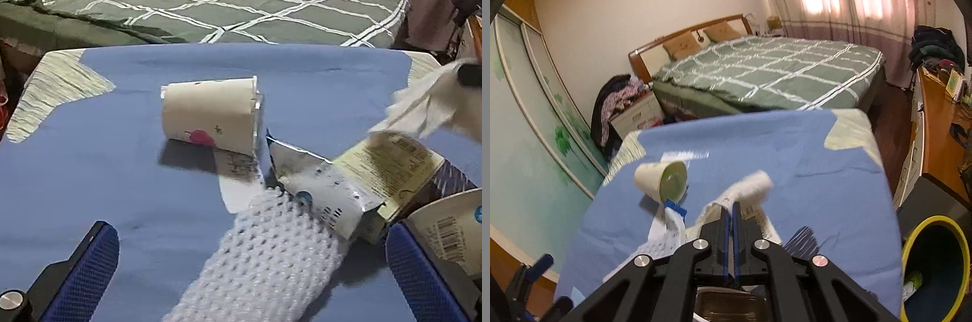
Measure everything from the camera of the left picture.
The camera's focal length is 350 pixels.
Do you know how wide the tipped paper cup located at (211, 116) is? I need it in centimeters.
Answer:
Around 6.1 centimeters, I'd say.
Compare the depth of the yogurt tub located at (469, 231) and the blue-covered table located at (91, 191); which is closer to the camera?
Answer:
The yogurt tub is the nearer one.
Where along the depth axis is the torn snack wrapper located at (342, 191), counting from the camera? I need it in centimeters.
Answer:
25.0 centimeters or so.
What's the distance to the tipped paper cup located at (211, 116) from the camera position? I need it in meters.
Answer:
It's roughly 0.311 meters from the lens.
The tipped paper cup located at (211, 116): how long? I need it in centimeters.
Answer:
Estimated 9.1 centimeters.
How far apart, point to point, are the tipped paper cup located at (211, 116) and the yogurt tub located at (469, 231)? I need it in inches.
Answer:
Approximately 8.9 inches.
